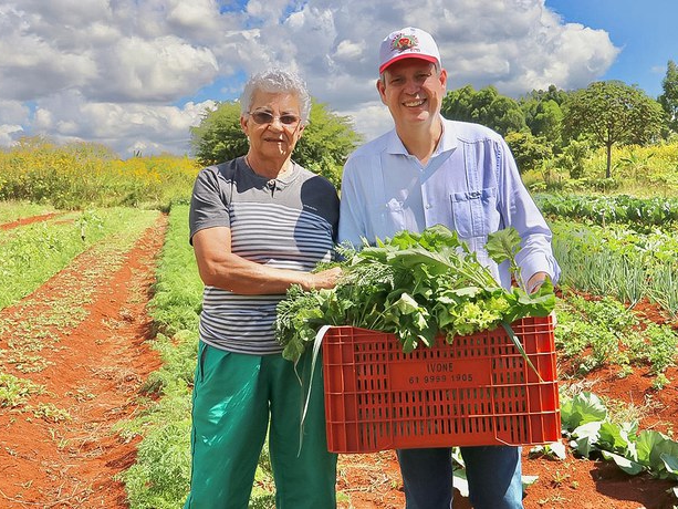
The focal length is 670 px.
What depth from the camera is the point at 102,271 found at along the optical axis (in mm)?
11269

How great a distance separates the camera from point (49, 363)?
646cm

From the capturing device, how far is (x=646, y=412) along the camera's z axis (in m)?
4.33

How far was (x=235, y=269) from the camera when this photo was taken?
233cm

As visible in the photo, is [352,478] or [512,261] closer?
[512,261]

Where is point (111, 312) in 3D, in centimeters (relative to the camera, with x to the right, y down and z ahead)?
(-302, 77, 895)

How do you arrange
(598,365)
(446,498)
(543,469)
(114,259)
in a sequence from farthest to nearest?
(114,259) → (598,365) → (543,469) → (446,498)

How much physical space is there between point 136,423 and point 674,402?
3.73 meters

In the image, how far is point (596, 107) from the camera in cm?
2790

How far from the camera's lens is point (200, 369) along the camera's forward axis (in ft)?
8.44

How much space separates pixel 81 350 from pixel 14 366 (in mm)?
939

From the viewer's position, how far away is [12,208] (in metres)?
19.6

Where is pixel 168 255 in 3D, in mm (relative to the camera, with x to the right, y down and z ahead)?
(-2891, 9, 11435)

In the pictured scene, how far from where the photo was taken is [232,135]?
2308 centimetres

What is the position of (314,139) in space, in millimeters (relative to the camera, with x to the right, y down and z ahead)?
(-797, -3770, 22030)

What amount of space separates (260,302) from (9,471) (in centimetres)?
313

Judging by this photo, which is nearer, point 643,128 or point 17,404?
point 17,404

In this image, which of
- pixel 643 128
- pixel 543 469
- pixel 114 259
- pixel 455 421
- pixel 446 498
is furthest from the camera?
pixel 643 128

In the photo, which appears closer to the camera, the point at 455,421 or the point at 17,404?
the point at 455,421

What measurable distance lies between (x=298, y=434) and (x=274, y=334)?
0.42 meters

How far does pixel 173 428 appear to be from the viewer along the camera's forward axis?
13.9 feet

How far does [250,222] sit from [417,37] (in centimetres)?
88

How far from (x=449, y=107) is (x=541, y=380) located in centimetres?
6952
